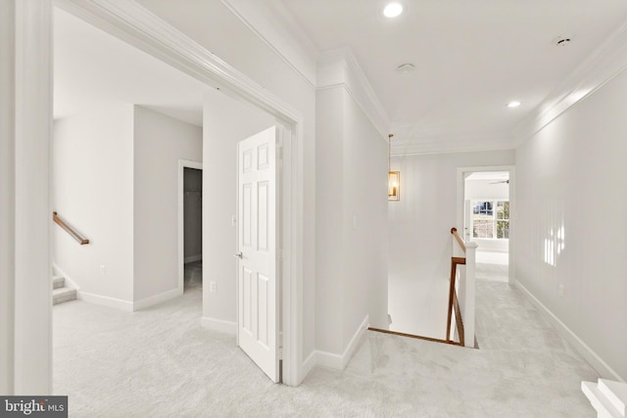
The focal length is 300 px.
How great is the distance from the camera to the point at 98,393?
2158mm

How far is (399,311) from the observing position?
5930 mm

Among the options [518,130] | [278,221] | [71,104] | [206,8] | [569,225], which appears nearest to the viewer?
[206,8]

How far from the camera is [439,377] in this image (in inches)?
91.3

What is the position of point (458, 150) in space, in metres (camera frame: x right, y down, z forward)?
(2.70, -1.09, 5.51)

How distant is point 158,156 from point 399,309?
509cm

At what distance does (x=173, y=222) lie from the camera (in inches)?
173

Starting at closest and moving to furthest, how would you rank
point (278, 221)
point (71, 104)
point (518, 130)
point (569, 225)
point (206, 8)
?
point (206, 8), point (278, 221), point (569, 225), point (71, 104), point (518, 130)

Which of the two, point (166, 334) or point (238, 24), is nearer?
point (238, 24)

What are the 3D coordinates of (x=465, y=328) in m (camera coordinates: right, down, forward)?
(1.48, 1.16, 2.88)

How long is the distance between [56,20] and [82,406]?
2.69 meters

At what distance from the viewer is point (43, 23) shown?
821 mm

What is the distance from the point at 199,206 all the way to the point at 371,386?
6.01m

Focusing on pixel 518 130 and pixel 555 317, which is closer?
pixel 555 317

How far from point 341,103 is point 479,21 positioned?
108 centimetres

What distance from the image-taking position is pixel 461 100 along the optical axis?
3566 mm

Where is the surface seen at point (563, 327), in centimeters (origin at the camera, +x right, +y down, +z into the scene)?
(262, 124, 311)

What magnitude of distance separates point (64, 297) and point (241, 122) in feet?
11.8

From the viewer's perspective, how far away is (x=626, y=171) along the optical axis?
2.16m

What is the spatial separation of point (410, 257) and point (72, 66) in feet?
18.8

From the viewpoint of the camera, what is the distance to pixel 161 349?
279 cm

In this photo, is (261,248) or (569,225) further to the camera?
(569,225)

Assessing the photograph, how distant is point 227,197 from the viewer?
3.31 m
